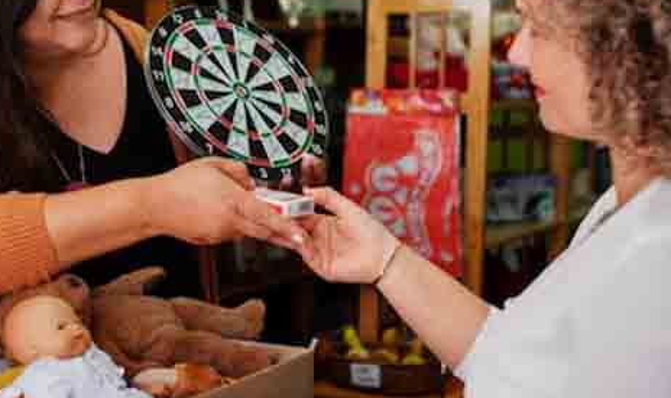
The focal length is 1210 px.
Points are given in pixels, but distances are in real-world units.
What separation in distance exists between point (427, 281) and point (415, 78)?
101 inches

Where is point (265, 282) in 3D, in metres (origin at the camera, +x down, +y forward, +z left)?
(0.33, 4.68, 0.27)

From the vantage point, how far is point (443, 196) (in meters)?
3.57

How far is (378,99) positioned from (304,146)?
1978mm

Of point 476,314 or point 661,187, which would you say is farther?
point 476,314

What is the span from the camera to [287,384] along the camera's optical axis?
1372 mm

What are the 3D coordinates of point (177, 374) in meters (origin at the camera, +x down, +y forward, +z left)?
(0.20, 1.38, 0.18)

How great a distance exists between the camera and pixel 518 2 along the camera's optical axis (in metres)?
1.18

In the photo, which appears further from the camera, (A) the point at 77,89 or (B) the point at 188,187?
(A) the point at 77,89

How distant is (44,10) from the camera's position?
1.70 meters

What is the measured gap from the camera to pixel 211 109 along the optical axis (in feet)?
5.22

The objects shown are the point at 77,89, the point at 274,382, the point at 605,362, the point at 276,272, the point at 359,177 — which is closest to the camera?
the point at 605,362

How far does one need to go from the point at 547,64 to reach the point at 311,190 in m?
0.52

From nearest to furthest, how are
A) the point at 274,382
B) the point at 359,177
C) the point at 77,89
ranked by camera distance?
1. the point at 274,382
2. the point at 77,89
3. the point at 359,177

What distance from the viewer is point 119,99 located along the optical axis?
6.23 feet

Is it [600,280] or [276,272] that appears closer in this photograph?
[600,280]

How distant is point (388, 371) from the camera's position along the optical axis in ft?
11.1

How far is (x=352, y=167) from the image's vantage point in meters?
3.65

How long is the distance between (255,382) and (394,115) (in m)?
2.35

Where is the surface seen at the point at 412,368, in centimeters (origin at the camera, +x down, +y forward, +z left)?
(47, 336, -21)

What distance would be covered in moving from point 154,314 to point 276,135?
30 cm

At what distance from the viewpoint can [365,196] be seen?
364 centimetres

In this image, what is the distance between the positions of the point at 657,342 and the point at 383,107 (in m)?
2.66
